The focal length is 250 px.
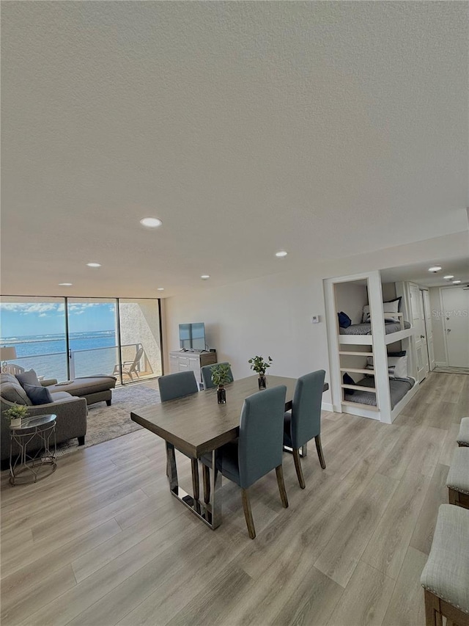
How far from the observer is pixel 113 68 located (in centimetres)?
83

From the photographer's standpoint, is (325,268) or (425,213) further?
(325,268)

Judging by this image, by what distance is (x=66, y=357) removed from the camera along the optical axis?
610 centimetres

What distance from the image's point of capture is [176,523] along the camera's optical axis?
1.89 m

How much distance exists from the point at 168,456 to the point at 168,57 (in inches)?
104

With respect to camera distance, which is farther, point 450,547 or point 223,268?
point 223,268

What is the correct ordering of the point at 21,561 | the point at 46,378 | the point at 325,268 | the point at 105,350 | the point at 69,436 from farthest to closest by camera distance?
the point at 105,350, the point at 46,378, the point at 325,268, the point at 69,436, the point at 21,561

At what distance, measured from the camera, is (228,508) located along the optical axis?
2045 mm

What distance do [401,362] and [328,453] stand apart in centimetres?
281

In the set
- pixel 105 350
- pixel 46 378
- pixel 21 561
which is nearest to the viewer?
pixel 21 561

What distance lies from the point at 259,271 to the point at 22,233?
3254 millimetres

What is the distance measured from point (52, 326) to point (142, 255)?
4717 mm

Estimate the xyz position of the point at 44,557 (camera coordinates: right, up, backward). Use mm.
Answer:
(-1283, -1646, -1672)

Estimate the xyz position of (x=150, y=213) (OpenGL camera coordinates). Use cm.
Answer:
(-65, 77, -193)

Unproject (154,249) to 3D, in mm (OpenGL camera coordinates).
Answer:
(-920, 723, -2842)

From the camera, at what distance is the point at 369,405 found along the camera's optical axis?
11.9ft

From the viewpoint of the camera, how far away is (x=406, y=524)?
178 centimetres

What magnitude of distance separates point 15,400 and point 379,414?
476 cm

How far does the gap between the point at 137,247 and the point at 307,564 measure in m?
2.98

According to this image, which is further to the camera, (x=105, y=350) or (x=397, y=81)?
(x=105, y=350)

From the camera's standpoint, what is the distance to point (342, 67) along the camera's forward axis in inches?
34.6

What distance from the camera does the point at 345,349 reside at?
4086 mm

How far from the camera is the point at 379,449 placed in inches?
109
